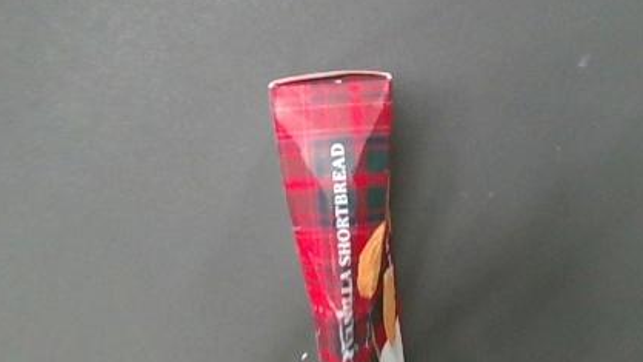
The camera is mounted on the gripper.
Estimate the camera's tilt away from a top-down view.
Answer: 7°
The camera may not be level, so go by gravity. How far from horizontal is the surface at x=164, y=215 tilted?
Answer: 0°
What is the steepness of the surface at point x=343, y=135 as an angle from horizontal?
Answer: 18°
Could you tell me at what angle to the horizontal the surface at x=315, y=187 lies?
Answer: 13°
